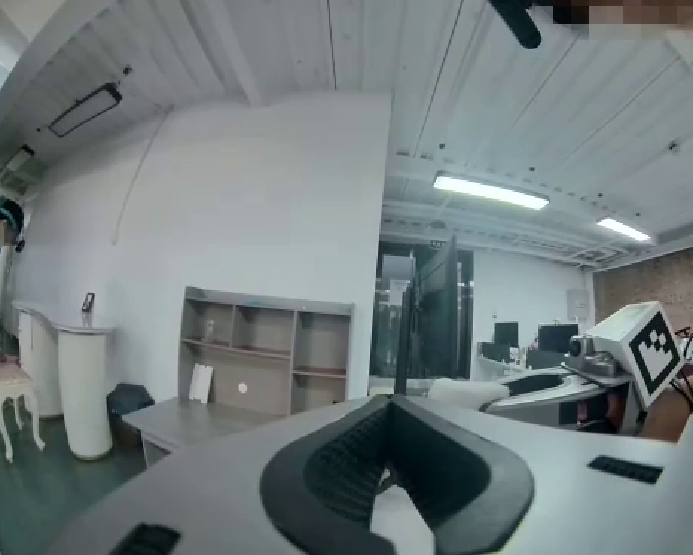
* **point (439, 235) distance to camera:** 3.3 m.
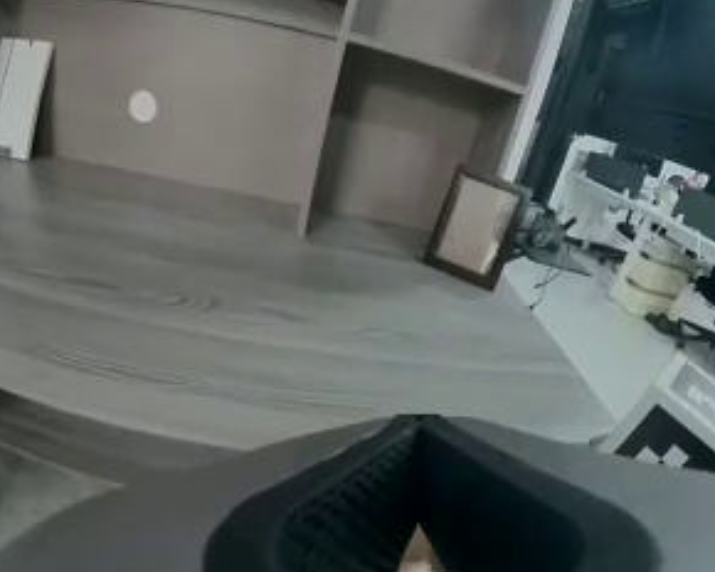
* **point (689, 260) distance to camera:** 2.1 m.
